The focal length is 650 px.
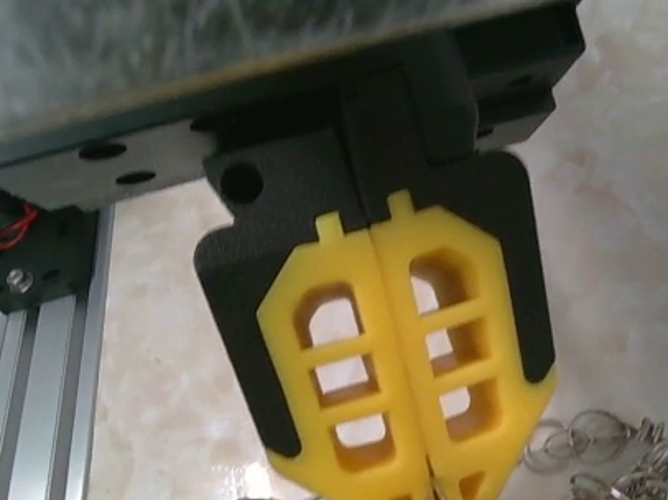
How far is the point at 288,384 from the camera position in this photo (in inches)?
3.99

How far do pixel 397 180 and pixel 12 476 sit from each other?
285mm

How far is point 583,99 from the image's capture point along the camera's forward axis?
0.348m

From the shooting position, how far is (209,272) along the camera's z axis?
97 mm

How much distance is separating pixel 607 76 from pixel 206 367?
264mm

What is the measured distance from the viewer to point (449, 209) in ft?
0.323

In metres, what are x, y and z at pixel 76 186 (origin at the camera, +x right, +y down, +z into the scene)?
(-0.041, -0.010, 0.109)

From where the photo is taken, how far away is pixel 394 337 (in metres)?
0.102

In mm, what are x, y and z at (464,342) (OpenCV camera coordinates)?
(23, 16, 110)

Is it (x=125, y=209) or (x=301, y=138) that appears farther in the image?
(x=125, y=209)

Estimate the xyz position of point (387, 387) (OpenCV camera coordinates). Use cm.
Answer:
(0.9, 2.2, 10.3)

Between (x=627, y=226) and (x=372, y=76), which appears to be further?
(x=627, y=226)

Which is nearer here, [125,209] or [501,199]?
[501,199]

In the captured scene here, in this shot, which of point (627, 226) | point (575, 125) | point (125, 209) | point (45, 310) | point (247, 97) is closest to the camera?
point (247, 97)

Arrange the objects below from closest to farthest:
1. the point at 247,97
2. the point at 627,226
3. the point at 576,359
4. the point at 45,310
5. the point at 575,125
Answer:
the point at 247,97
the point at 576,359
the point at 627,226
the point at 575,125
the point at 45,310

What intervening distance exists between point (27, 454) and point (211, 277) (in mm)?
264

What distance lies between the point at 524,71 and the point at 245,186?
2.32 inches

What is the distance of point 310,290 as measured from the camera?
100 millimetres

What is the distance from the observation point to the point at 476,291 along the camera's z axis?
0.102 meters

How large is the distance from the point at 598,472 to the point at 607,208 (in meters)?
0.130

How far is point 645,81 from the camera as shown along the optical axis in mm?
343

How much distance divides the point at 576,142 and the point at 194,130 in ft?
0.903

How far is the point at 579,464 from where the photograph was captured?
0.755 feet
